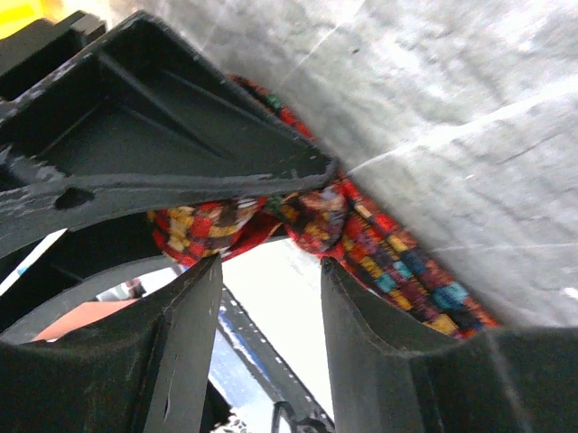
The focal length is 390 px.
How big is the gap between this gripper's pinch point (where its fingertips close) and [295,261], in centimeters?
5.8

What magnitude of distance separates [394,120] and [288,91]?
4.5 centimetres

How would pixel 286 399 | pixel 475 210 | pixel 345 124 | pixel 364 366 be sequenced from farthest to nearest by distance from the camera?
1. pixel 286 399
2. pixel 345 124
3. pixel 475 210
4. pixel 364 366

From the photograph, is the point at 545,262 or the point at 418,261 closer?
the point at 545,262

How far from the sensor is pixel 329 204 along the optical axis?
0.142 meters

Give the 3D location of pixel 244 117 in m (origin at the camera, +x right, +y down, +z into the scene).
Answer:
(-0.015, -0.033, 0.132)

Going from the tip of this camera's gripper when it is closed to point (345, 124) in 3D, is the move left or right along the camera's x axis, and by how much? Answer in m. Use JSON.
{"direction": "right", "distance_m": 0.026}

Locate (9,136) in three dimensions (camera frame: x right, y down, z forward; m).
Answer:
(-0.070, -0.020, 0.096)

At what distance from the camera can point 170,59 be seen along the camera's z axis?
0.421 feet

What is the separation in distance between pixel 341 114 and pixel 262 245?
0.396 ft

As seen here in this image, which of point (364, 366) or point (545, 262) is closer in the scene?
point (364, 366)

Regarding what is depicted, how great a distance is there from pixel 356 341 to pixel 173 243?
0.289 feet

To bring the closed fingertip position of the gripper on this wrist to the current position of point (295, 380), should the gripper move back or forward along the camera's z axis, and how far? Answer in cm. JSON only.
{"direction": "forward", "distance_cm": 17.4}

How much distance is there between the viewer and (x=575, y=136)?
0.079m

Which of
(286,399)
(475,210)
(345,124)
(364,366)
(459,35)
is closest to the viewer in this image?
(364,366)

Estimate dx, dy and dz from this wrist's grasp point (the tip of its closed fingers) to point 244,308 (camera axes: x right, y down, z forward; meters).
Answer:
(-0.031, 0.060, 0.183)

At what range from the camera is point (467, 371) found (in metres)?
0.036

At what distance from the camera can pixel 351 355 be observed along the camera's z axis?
7.5cm

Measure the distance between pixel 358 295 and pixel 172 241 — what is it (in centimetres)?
7.3

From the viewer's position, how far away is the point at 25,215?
9.2cm

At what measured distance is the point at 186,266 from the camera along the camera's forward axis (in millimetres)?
147

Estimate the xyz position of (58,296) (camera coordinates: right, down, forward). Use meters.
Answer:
(-0.080, 0.028, 0.134)

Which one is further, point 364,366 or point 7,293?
point 7,293

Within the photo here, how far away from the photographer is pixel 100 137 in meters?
0.114

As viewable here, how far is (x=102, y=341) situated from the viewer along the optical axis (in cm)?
6.7

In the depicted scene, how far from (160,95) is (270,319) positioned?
0.201 meters

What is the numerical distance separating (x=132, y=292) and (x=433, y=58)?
440 millimetres
